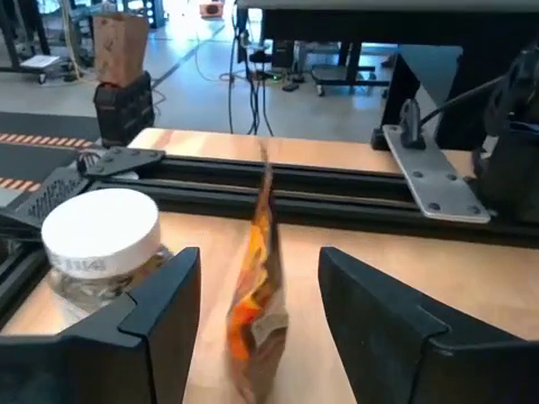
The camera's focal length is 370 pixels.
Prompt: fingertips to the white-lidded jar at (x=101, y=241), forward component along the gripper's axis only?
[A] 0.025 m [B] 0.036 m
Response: A

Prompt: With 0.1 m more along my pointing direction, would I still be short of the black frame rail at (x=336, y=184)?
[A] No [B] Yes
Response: B

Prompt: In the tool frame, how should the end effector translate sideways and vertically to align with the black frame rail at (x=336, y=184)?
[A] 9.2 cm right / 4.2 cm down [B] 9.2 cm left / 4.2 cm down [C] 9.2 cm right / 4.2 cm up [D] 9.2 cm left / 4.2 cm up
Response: A

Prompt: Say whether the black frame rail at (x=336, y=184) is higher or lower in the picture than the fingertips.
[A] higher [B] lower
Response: A

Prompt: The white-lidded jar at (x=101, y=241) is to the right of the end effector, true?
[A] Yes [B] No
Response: B

